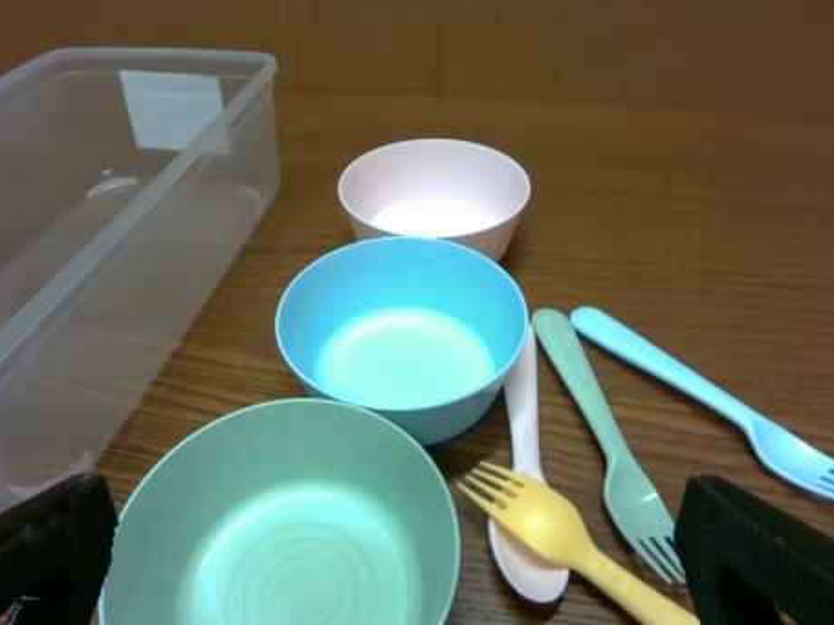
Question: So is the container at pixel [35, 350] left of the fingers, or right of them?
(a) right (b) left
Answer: b

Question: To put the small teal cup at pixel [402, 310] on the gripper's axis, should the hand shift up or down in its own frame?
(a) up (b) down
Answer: b

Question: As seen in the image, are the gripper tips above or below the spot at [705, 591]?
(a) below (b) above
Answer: b

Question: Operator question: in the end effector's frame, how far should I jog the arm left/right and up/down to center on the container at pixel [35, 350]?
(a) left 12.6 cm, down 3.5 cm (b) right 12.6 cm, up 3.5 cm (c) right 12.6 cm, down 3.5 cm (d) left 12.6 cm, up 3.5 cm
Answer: a

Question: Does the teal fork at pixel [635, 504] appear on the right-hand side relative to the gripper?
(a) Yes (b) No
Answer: a

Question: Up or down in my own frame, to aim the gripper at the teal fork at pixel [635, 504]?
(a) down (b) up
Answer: a

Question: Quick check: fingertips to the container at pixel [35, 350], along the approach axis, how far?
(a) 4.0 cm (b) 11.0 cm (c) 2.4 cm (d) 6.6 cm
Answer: b

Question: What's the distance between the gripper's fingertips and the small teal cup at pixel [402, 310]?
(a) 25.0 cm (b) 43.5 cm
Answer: a

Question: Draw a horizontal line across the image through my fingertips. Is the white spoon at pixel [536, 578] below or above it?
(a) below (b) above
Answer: a

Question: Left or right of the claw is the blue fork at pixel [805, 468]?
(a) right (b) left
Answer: a

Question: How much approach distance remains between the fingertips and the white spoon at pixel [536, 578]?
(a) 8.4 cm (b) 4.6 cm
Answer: a

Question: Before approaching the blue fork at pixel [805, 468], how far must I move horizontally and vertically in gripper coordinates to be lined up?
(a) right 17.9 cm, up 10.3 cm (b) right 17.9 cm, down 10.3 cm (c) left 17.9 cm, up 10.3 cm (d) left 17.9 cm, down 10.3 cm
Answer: b

